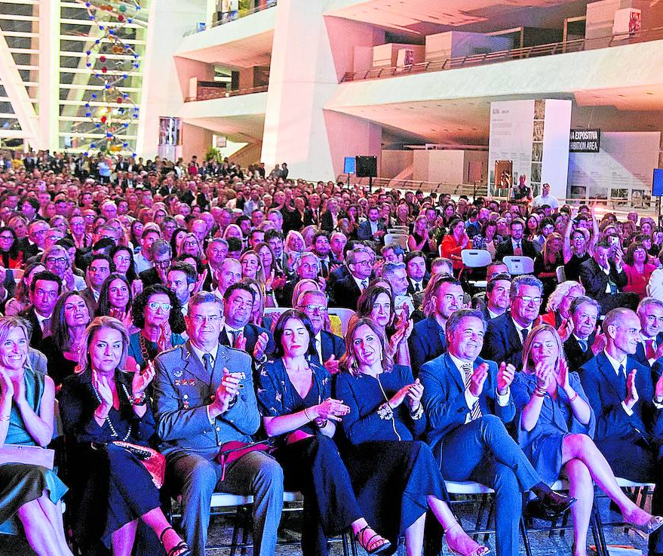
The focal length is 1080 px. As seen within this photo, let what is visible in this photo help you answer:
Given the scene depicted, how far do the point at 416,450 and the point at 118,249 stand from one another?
14.3ft

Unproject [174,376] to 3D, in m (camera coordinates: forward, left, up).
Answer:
(4.81, 0.70, -0.44)

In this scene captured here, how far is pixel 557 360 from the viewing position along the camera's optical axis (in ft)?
16.5

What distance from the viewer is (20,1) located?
202 feet

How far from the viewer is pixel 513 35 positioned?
32857 millimetres

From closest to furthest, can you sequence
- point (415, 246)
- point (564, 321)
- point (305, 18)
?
point (564, 321), point (415, 246), point (305, 18)

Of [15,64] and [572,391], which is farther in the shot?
[15,64]

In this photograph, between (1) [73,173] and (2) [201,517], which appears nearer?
(2) [201,517]

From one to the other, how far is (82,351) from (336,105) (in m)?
31.9

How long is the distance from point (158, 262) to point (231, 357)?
381 centimetres

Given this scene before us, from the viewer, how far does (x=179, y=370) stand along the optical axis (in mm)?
4826

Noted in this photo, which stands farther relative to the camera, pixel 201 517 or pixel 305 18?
pixel 305 18

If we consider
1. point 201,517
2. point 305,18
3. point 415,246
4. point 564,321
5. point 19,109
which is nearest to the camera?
point 201,517

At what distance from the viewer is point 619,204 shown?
76.3 feet

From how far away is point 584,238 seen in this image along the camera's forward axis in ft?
34.9

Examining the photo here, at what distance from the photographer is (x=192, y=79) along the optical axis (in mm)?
52214

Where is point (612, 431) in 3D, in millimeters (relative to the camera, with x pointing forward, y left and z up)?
(5104, -1336, -729)

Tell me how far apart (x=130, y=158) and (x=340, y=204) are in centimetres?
3319

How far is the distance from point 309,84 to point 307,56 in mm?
946

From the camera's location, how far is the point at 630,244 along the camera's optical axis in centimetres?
1068

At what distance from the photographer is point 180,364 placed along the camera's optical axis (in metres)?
4.83

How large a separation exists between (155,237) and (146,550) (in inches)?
217

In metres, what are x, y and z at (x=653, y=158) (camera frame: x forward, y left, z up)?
(25.53, -7.66, 2.85)
